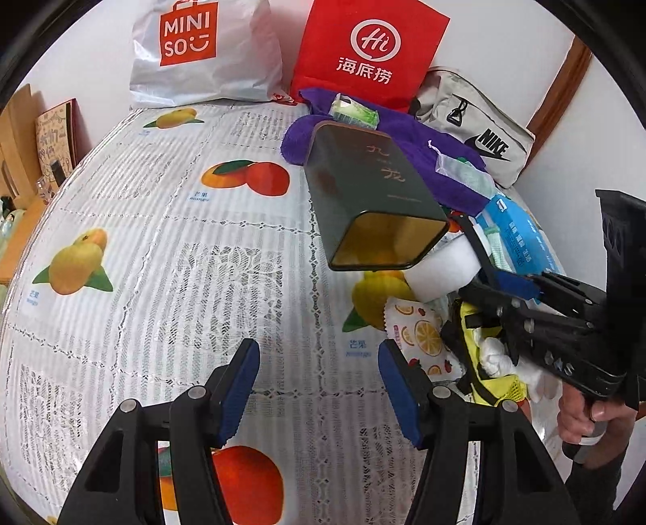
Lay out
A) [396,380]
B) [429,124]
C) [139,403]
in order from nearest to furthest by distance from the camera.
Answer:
1. [139,403]
2. [396,380]
3. [429,124]

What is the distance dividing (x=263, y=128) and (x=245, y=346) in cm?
28.1

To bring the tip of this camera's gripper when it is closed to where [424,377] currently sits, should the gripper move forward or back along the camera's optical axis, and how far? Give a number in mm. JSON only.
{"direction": "back", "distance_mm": 48}

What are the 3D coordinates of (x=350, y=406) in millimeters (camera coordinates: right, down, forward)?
(18, 74, 132)

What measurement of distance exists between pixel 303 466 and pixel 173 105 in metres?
0.45

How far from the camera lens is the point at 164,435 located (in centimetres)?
5.9

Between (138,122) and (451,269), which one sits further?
(138,122)

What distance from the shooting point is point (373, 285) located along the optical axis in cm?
18.3

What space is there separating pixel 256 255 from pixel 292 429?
0.12 metres

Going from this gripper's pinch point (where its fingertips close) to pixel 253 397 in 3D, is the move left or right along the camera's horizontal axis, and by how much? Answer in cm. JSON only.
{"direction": "left", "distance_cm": 3.6}

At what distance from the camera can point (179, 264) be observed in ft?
0.49

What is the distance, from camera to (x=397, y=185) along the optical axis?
153 mm

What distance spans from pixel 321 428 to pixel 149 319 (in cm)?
12.1

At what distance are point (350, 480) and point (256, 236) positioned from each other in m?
0.18

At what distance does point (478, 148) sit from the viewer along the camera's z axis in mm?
382

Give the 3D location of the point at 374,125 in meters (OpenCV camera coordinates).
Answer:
(0.082, -0.231, 0.311)

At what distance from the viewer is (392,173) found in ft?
0.52

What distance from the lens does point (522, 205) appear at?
450mm

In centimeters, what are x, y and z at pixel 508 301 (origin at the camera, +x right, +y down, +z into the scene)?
(12.8, 1.4, 13.1)

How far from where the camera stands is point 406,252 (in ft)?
0.58

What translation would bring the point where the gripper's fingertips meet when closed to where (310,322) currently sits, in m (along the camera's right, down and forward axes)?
(-0.005, -0.008, 0.024)

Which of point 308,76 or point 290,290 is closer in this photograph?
point 290,290

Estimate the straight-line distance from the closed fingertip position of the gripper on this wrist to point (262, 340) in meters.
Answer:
0.03

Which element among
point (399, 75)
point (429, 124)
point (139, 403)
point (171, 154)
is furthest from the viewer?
point (429, 124)

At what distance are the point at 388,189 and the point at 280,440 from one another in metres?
0.16

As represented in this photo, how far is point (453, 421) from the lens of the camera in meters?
0.06

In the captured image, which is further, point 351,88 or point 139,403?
point 351,88
